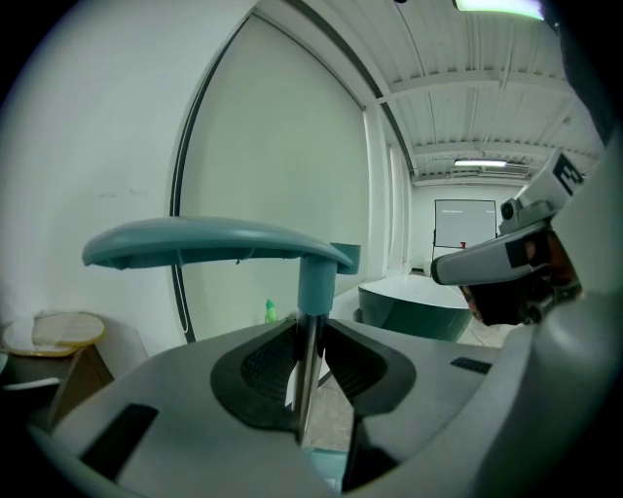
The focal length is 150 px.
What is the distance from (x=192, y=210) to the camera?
16.44 inches

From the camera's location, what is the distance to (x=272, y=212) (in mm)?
663

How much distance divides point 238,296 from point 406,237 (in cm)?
321.7

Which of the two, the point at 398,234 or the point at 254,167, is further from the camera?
the point at 398,234

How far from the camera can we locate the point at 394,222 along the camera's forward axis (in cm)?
225.8

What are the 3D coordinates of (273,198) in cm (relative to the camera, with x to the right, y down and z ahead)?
(-17.8, -22.8, 65.9)

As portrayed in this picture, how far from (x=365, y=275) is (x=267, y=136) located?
1.523 meters

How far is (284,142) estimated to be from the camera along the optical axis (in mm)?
665

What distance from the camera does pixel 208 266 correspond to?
47.9 cm

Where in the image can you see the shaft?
(308, 355)

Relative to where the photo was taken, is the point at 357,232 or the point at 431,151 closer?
the point at 357,232

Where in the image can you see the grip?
(210,241)

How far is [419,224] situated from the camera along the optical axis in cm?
360.2

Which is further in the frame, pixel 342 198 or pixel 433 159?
pixel 433 159

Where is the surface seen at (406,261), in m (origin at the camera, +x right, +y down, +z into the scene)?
(2.002, 0.291, 2.762)

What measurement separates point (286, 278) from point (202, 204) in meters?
0.518

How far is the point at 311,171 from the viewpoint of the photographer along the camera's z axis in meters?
0.827

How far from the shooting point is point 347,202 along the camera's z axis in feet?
3.772

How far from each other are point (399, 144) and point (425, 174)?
216.2cm
